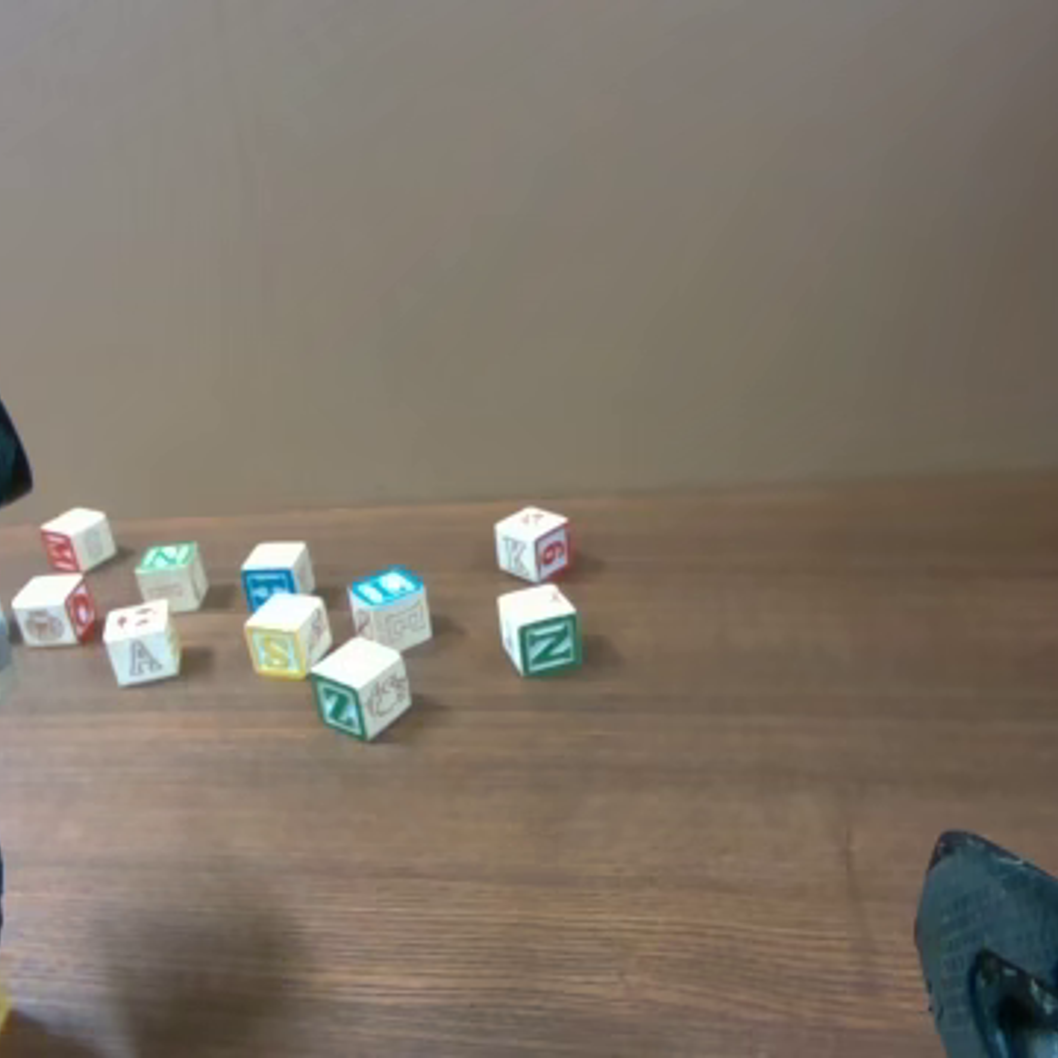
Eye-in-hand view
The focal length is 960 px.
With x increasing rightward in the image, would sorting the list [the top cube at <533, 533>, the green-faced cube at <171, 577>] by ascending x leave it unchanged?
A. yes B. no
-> B.
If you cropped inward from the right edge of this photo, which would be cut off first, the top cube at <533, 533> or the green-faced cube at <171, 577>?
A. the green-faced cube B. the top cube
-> B.
